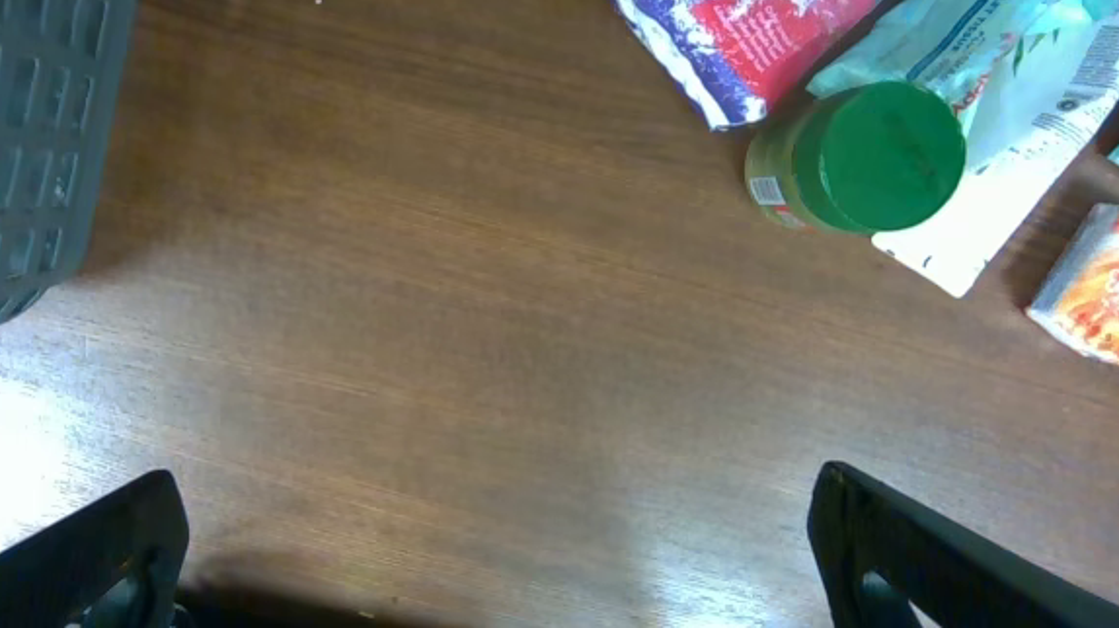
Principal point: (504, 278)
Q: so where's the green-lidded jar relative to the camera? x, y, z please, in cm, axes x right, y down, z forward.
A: (15.4, -4.7, 27.4)
